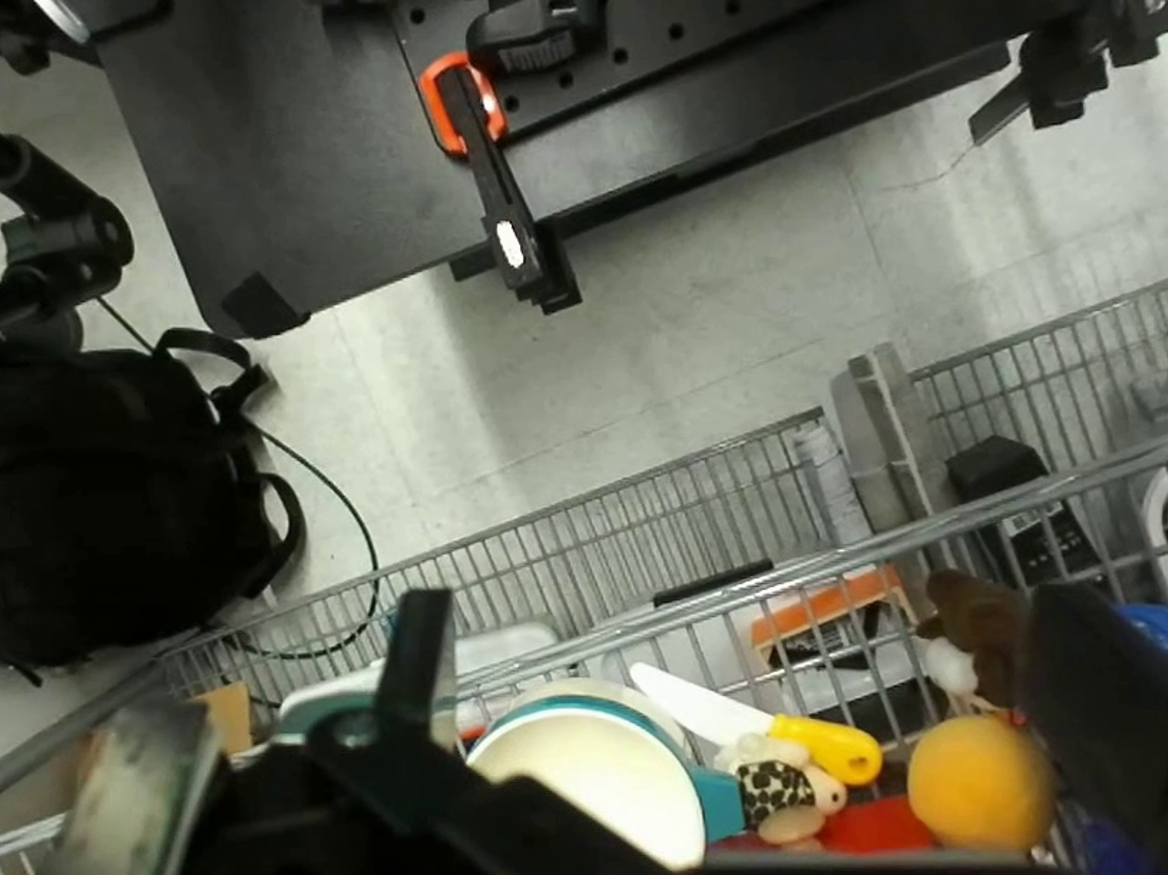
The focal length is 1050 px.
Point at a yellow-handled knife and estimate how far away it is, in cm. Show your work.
Pixel: (847, 753)
Opposite edges: (646, 693), (880, 765)
Span in the image = sqrt((880 - 646)**2 + (765 - 693)**2) = 245 px
Real span ~ 12.0 cm
Depth = focal length * real span / span in the image = 1050 * 12.0 / 245 = 51.4 cm
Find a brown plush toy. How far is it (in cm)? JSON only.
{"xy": [980, 620], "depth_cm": 48.2}
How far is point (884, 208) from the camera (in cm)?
115.9
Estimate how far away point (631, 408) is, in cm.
123.6
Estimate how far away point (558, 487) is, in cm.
126.6
